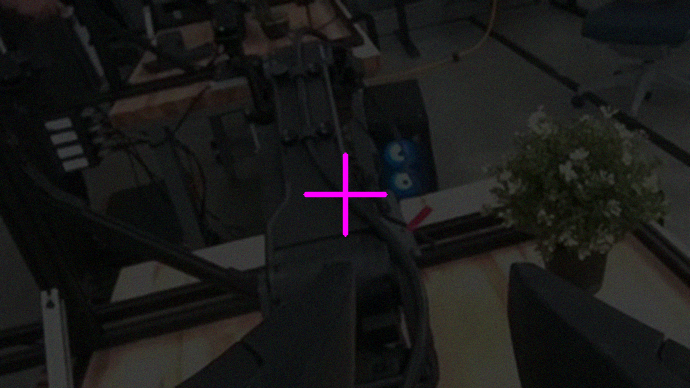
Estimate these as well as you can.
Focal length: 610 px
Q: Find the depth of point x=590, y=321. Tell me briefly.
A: Estimated at 0.08 metres.
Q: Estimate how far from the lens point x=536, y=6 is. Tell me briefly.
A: Approximately 5.06 metres.
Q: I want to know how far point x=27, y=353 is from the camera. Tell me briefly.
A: Around 0.81 metres.
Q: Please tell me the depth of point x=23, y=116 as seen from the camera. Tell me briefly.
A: Roughly 1.78 metres from the viewpoint.
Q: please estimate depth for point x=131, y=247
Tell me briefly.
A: Looks like 0.75 metres.
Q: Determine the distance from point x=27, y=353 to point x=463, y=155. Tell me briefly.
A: 2.43 metres or so.
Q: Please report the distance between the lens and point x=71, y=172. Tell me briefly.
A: 1.92 metres or so.
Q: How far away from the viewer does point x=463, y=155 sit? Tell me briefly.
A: Looks like 2.99 metres.
